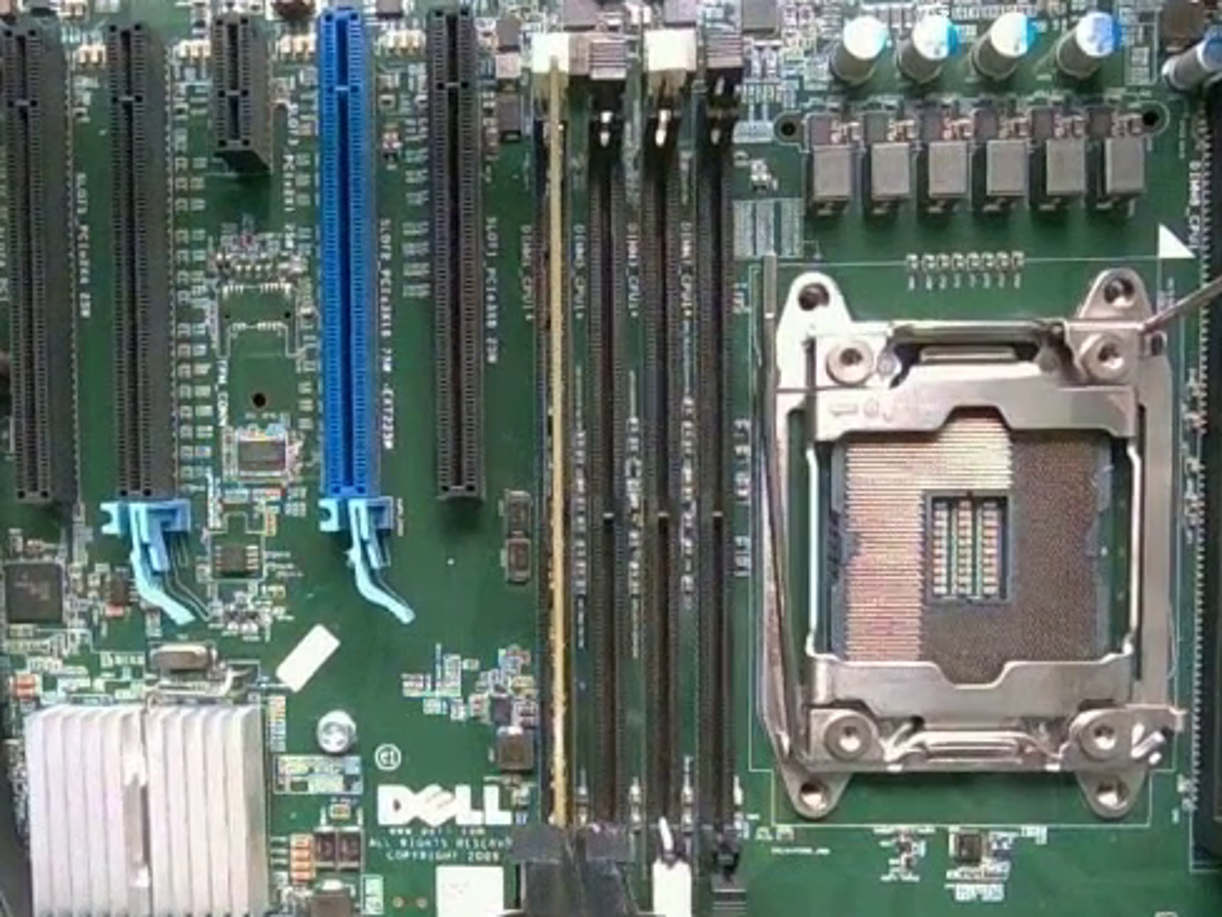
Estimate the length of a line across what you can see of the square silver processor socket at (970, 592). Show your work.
Physical size: about 8.3 cm
Endpoints: (967, 320), (972, 771)
Size in the image = sqrt((972 - 967)^2 + (771 - 320)^2) = 451 px
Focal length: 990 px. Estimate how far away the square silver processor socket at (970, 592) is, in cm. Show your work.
Distance = focal length * physical size / size in the image = 990 * 8.3 / 451 = 18.2 cm
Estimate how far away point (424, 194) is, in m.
0.190
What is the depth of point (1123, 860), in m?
0.187
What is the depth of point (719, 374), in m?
0.186
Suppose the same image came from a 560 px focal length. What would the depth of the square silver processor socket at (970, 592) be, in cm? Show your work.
Distance = focal length * physical size / size in the image = 560 * 8.3 / 451 = 10.3 cm
